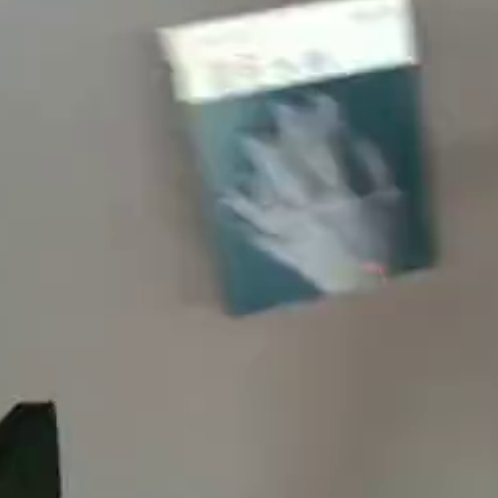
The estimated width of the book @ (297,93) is 6 inches.
